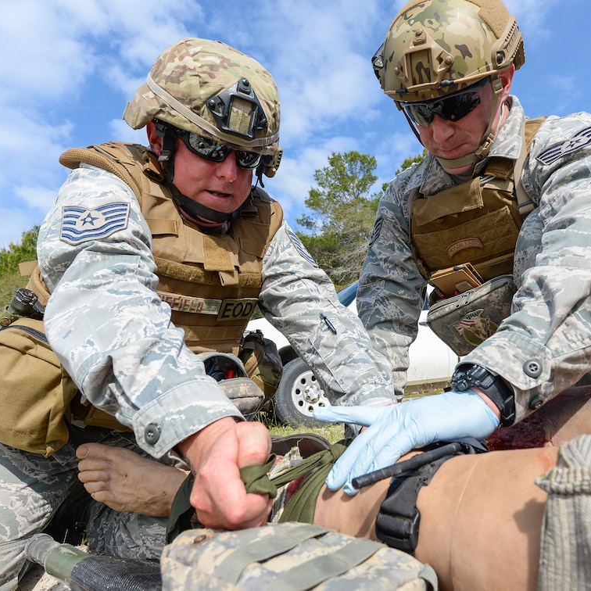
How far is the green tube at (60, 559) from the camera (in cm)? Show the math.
Opposite edges: (29, 539), (74, 567)
Real span ~ 6.4 cm
Span in the image = sqrt((74 - 29)**2 + (567 - 539)**2) = 53 px
Focal length ~ 680 px
Depth = focal length * real span / span in the image = 680 * 6.4 / 53 = 82.1 cm
